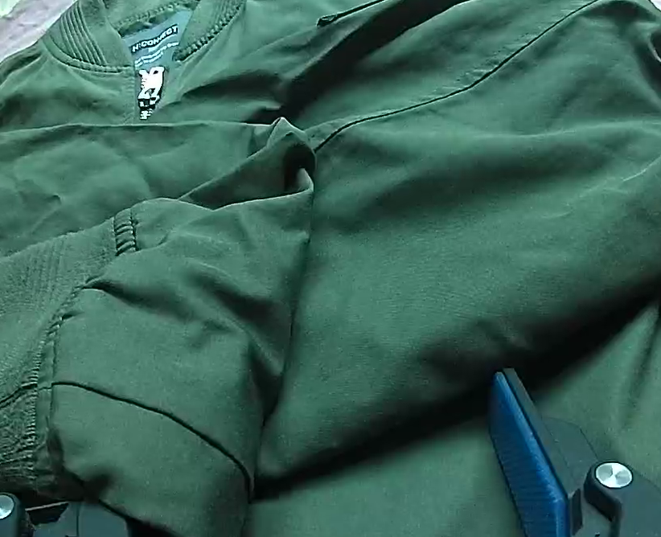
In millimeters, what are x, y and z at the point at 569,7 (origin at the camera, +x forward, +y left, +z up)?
(156, -92, 103)

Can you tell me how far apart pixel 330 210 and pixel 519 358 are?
69 millimetres

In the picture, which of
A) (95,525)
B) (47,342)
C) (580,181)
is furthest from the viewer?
(580,181)

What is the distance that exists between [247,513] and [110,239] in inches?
3.64

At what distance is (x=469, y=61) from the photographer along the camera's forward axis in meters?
0.168

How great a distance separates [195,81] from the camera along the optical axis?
220mm

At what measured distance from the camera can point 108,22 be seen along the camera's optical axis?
0.869ft

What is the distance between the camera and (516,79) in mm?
156

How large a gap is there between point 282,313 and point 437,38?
0.420 ft

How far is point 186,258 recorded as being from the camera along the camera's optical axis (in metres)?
0.118

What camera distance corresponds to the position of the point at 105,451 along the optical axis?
80 millimetres

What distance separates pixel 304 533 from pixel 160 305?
0.061m

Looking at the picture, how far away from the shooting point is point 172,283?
11.2cm

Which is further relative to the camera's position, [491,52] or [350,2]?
[350,2]

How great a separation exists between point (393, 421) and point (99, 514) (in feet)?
0.226

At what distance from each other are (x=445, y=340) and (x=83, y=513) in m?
0.088

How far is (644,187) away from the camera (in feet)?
0.374

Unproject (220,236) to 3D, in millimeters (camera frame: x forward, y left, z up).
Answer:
(128, 29, 8)

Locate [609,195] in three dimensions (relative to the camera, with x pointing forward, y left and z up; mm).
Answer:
(120, -77, 20)

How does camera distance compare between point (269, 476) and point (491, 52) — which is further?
point (491, 52)

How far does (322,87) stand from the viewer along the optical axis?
184 mm

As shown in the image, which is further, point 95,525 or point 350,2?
point 350,2

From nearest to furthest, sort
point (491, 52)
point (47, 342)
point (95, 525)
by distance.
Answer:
1. point (95, 525)
2. point (47, 342)
3. point (491, 52)
